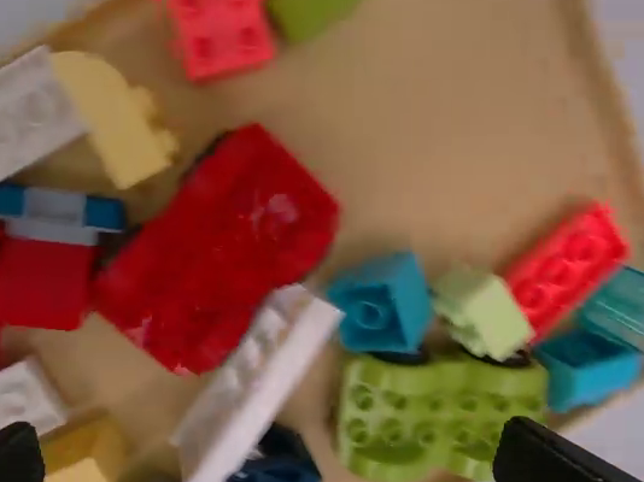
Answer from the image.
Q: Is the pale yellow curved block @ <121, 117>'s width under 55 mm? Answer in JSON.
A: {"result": true}
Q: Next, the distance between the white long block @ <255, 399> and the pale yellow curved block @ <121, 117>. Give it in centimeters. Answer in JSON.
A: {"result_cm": 12}
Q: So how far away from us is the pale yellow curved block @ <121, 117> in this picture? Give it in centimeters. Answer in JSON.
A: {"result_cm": 16}
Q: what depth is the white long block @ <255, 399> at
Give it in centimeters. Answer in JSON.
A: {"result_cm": 19}
